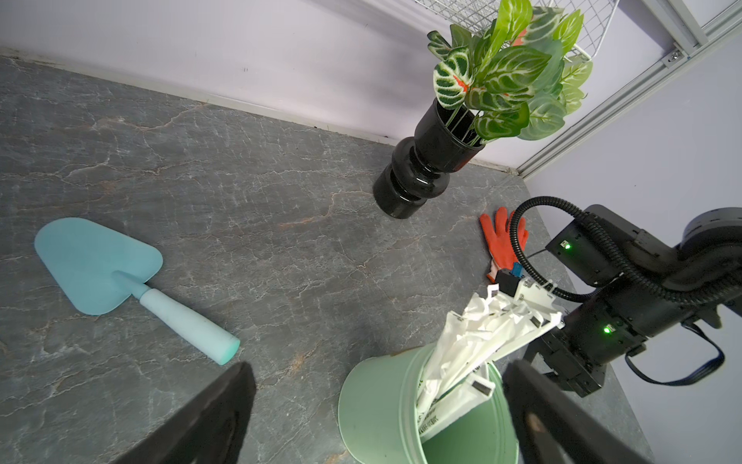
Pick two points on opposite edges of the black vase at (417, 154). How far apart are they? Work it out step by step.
Real size ≈ 9.4 cm
Opposite edges: (401, 140), (449, 180)
Size in the image = √((449 - 401)² + (180 - 140)²) = 62 px
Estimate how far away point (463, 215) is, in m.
0.57
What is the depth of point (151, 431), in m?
0.23
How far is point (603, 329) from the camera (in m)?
0.27
